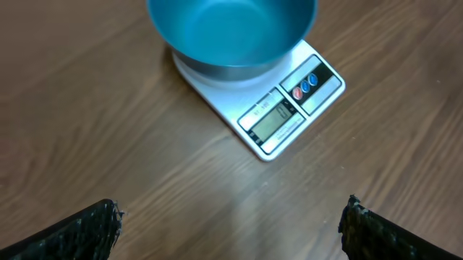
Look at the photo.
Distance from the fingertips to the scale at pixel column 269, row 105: 20.5 cm.
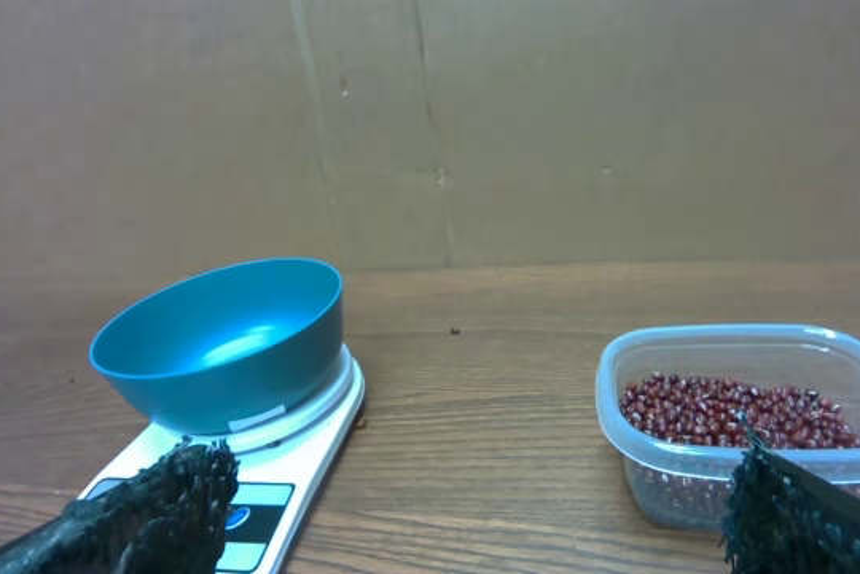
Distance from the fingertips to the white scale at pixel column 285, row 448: 29.4 cm.
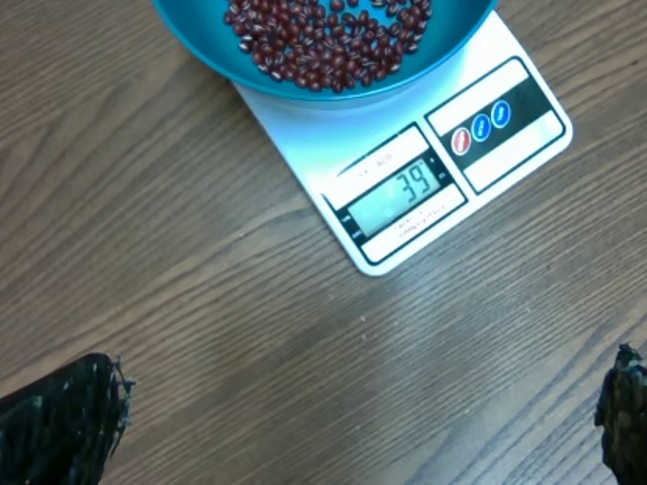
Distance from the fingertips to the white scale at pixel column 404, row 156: 20.5 cm.
